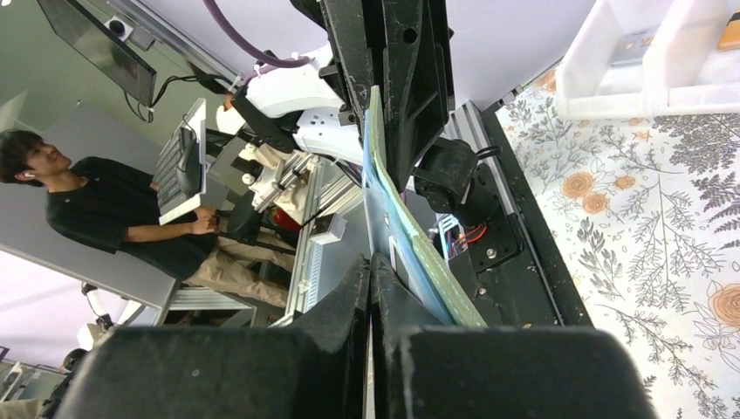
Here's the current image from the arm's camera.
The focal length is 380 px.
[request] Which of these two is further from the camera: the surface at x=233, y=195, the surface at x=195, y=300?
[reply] the surface at x=233, y=195
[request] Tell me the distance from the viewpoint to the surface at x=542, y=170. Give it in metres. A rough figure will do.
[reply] 0.5 m
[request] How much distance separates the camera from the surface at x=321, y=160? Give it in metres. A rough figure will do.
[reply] 1.3 m
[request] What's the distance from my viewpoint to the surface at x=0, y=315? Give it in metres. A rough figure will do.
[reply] 2.3 m
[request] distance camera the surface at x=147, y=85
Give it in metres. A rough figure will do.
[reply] 0.6 m
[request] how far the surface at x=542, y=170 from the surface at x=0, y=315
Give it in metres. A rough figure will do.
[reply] 3.2 m
